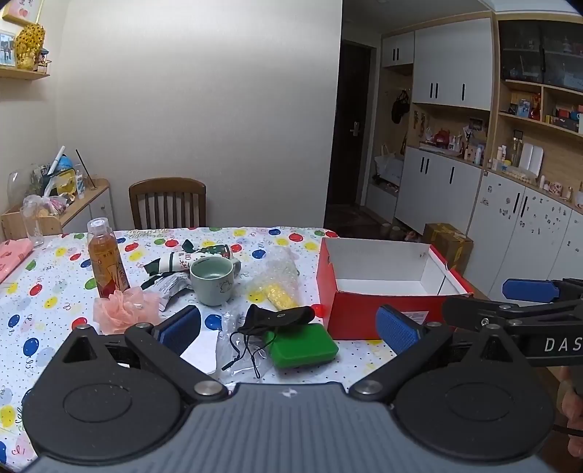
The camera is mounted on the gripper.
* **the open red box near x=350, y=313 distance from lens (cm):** 43.7
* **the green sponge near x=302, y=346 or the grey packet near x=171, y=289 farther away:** grey packet
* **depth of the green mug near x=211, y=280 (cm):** 48.7
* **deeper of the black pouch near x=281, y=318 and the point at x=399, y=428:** black pouch near x=281, y=318
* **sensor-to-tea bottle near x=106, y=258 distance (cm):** 42.6
